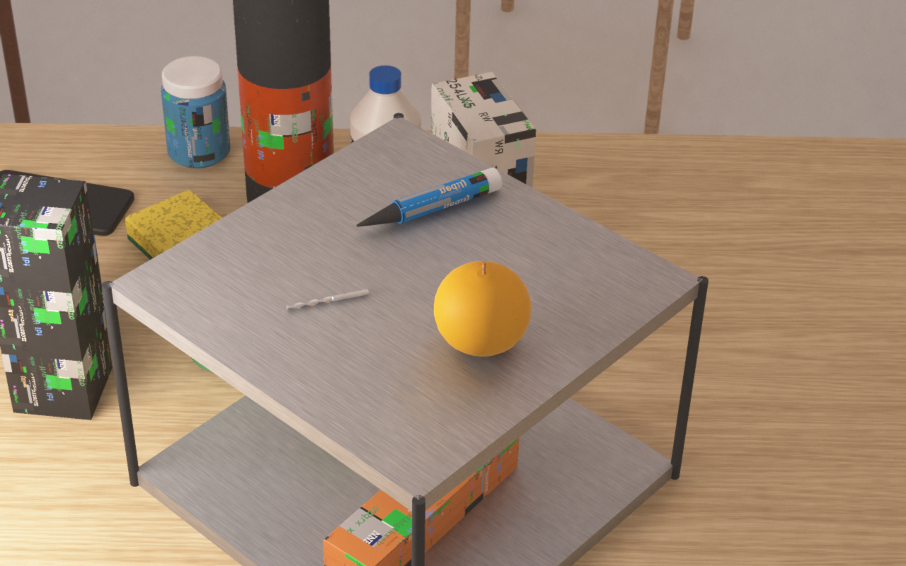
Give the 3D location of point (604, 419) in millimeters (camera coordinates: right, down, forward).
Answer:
(128, 116, 1448)

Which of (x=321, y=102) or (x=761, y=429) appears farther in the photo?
(x=321, y=102)

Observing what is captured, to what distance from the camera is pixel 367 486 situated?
1.383 meters

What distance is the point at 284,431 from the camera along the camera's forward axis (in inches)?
56.30

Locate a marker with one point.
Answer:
[437,198]

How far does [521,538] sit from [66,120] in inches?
85.39

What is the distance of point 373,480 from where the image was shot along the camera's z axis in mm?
1134

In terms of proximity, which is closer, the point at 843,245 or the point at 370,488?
the point at 370,488

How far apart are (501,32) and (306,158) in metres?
1.998

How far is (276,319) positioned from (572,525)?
11.81 inches

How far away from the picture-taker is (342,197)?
4.455 ft

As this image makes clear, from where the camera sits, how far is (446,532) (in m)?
1.345

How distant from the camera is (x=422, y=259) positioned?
1299 mm

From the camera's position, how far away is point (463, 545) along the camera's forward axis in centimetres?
133.6

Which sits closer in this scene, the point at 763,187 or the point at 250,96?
the point at 250,96

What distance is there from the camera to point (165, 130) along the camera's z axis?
173.5 centimetres

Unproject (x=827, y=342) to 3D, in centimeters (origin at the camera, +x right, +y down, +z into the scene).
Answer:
(34.0, 5.4, 155.5)

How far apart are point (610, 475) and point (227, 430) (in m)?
0.321

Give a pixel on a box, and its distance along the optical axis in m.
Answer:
(51, 298), 1.373 m
